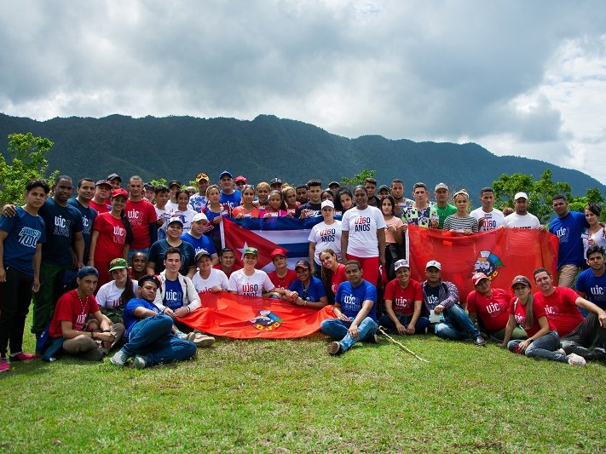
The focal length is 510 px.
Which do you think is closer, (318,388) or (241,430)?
(241,430)

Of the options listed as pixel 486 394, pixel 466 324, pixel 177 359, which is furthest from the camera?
pixel 466 324

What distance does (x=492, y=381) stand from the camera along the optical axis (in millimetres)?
5898

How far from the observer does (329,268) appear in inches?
346

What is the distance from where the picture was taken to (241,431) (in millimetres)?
4457

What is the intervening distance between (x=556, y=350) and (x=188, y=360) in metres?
5.14

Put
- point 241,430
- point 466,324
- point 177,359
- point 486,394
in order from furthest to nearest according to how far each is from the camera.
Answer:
1. point 466,324
2. point 177,359
3. point 486,394
4. point 241,430

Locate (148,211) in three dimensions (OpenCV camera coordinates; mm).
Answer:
(-2751, -273, 9175)

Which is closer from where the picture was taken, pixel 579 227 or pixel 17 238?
pixel 17 238

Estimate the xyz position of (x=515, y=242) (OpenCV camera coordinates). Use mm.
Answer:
(3966, 287, 9469)

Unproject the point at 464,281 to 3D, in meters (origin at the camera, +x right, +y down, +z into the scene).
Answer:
(3.01, 1.02, 9.45)

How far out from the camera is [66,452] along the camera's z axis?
4093mm

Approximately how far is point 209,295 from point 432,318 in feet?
12.2

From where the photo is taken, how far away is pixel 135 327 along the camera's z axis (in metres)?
6.68

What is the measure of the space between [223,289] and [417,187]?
13.5 ft

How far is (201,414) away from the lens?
4.84m

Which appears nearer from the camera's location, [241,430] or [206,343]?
[241,430]

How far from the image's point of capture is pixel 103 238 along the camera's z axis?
8.41 meters

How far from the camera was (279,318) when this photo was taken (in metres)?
8.36

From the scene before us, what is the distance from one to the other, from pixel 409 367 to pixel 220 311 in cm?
335

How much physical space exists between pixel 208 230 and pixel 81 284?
3315 millimetres

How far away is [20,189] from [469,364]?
17491 mm

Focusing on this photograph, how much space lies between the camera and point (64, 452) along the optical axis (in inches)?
161
